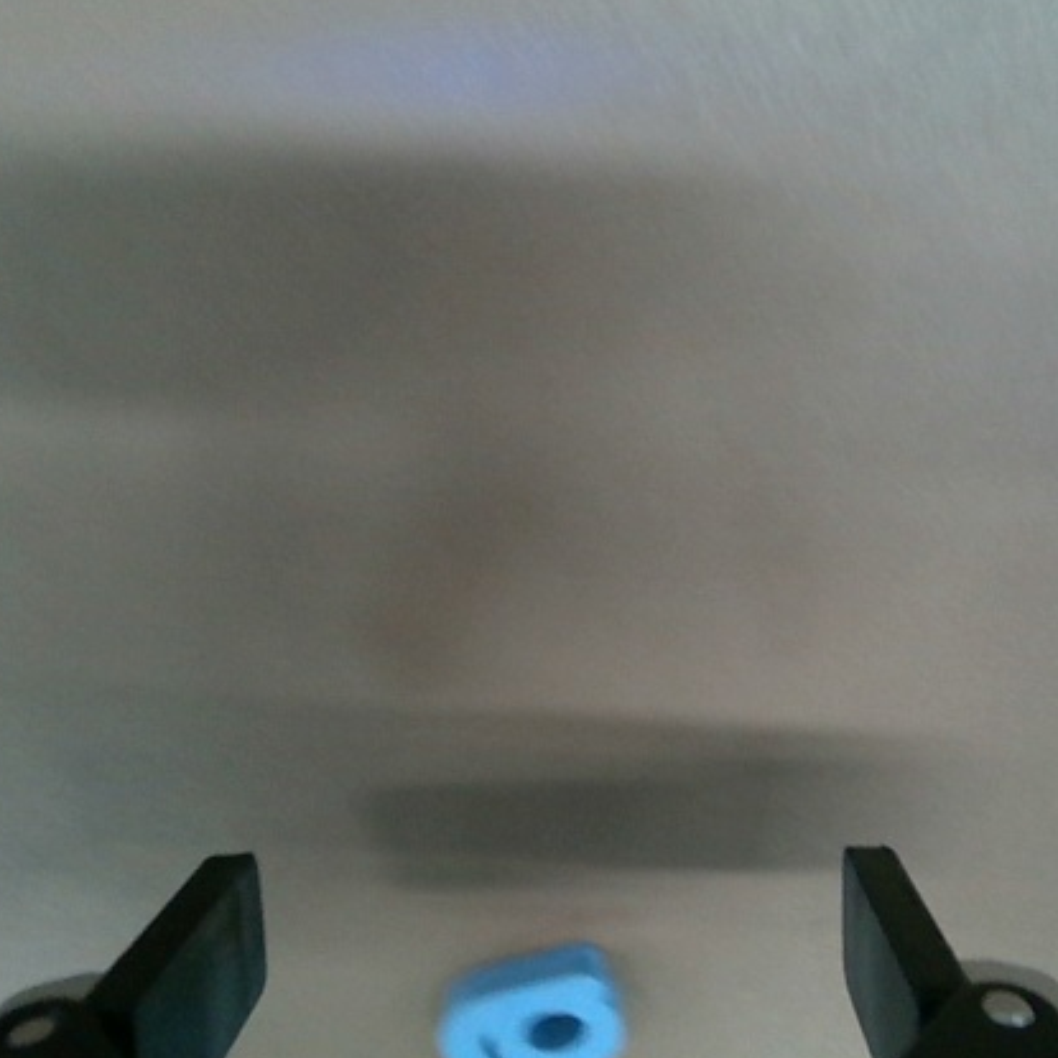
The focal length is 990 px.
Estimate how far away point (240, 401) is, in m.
0.141
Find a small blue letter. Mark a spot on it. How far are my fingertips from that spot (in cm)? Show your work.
Where the fingertips would meet: pixel (554, 865), depth ≈ 16.4 cm
Small blue letter: pixel (539, 1018), depth ≈ 18.1 cm
Ahead = object depth - fingertip depth = 18.1 - 16.4 = 1.7 cm
Right of the fingertips ≈ -0.4 cm
Down from the fingertips ≈ 3.5 cm
Straight-line distance = sqrt(ahead^2 + right^2 + down^2) = sqrt(1.7^2 + (-0.4)^2 + 3.5^2) = 3.9 cm
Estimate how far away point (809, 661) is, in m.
0.159
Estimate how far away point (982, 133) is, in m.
0.130
